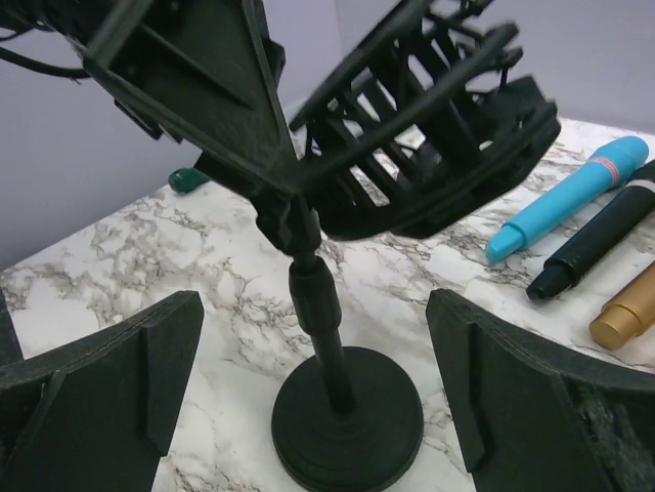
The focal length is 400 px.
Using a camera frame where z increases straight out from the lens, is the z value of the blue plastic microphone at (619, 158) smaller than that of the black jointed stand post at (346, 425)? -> no
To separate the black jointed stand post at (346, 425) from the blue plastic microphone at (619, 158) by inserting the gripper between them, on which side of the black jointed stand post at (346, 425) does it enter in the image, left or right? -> right
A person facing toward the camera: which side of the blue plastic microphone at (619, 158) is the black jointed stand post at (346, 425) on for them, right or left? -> right
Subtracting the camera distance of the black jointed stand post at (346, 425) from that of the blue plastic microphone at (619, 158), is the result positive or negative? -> positive
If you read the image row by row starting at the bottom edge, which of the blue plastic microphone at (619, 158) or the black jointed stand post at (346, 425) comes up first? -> the black jointed stand post
